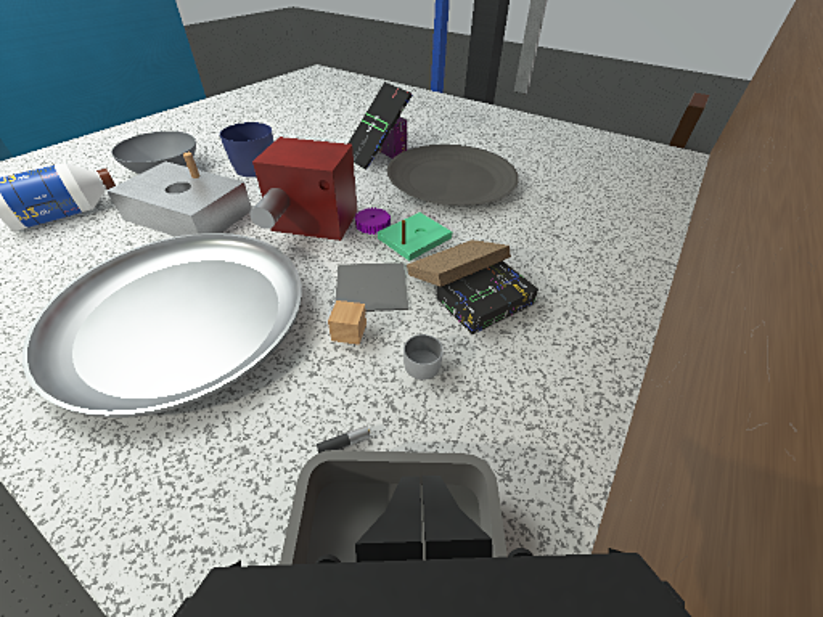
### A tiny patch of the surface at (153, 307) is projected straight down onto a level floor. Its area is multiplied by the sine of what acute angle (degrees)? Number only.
90

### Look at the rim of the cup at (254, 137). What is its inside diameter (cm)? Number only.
7.9

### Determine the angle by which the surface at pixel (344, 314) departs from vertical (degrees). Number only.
89

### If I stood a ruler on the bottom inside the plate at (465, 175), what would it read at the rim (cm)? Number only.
1.3

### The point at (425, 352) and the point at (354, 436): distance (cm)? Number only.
11.5

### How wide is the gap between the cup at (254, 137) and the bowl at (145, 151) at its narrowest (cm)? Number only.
4.7

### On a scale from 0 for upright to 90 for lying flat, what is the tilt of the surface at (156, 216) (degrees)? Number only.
0

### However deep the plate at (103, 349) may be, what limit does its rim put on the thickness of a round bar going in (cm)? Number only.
25.3

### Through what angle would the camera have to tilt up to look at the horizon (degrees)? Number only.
45

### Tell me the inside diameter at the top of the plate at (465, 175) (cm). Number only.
21.0

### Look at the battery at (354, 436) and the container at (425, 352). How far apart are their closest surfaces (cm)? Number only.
6.8

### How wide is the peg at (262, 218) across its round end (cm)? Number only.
3.0

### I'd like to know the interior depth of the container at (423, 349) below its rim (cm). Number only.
2.2

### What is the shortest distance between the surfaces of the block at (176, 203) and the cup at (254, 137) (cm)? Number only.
7.2

